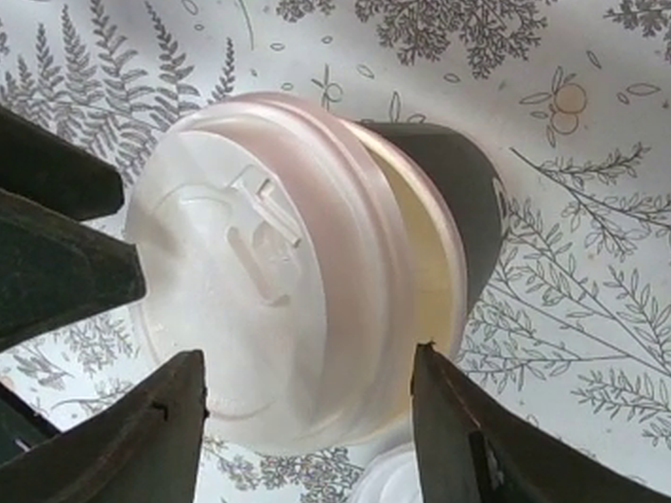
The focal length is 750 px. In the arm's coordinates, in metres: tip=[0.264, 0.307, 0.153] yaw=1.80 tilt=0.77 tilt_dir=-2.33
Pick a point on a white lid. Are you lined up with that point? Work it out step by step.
White lid: at (273, 254)
Where the gripper would land if lowered straight down: (325, 354)
Error right in the image ~ -0.015 m
Error up in the image ~ 0.019 m
Image right, in the arm's axes = (cos(yaw), sin(yaw)) = (cos(1.80), sin(1.80)) = (-0.227, 0.974)
Image up, in the arm's axes = (-sin(yaw), cos(yaw)) = (-0.974, -0.227)
Move = error right * image right + error up * image up = -0.015 * (-0.227, 0.974) + 0.019 * (-0.974, -0.227) = (-0.015, -0.019) m
Target = tip + move = (0.264, 0.307) + (-0.015, -0.019) = (0.249, 0.288) m
Length of the move = sqrt((-0.015)**2 + (-0.019)**2) = 0.024 m
Lined up (within 0.02 m)? 0.024 >= 0.02, so no
